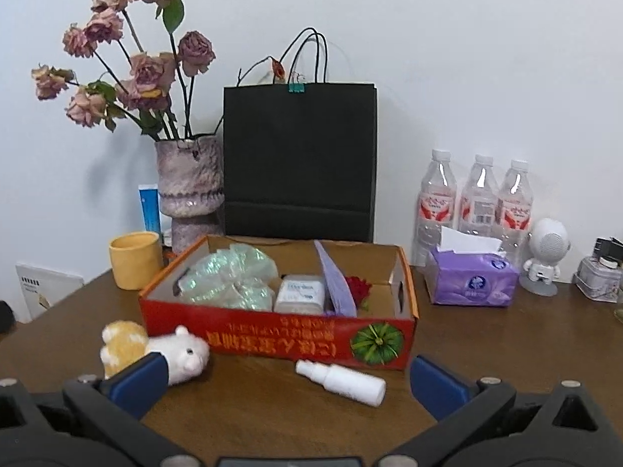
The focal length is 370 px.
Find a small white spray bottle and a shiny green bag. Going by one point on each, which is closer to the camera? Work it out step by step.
Small white spray bottle: at (343, 380), depth ≈ 36.1 cm
Shiny green bag: at (235, 281), depth ≈ 46.7 cm
Depths: 36.1 < 46.7
Closer: small white spray bottle
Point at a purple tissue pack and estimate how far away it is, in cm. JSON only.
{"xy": [470, 281], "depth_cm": 51.3}
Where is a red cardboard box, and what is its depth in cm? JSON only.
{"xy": [290, 338], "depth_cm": 40.9}
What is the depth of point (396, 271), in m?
0.554
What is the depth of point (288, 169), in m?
0.578
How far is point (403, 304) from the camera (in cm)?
46.9
